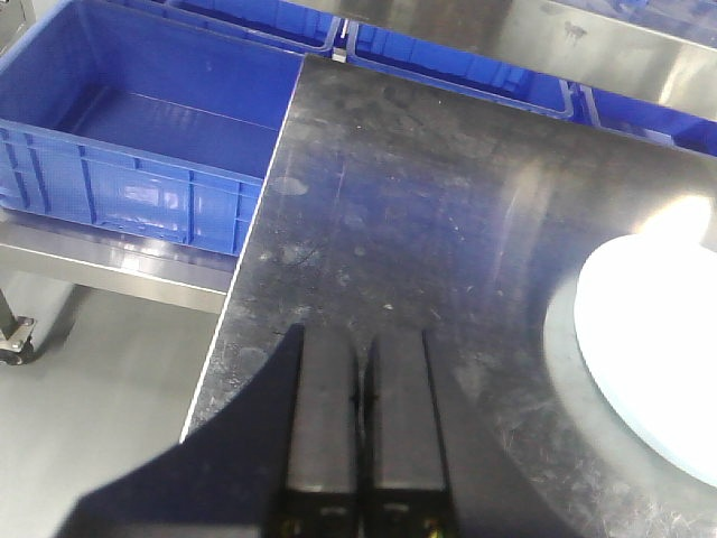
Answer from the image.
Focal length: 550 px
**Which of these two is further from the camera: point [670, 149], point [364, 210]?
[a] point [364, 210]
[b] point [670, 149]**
b

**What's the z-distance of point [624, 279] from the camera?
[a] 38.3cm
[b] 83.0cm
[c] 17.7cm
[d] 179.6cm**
a

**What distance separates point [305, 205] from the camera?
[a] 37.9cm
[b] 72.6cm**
a

